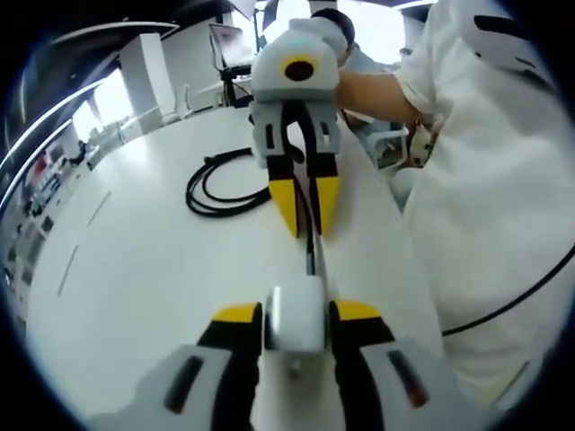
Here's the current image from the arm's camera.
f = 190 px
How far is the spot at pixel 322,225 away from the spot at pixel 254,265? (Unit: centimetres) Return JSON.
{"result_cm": 7}

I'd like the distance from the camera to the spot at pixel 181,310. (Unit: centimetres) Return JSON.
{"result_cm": 13}

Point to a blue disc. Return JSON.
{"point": null}

